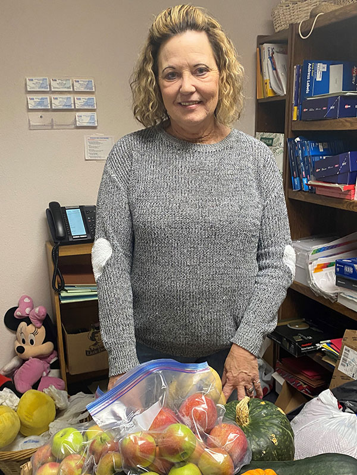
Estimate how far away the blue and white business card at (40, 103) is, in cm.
231.2
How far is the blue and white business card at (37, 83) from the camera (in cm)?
229.7
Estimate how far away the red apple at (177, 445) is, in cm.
64.7
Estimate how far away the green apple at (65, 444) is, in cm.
70.8
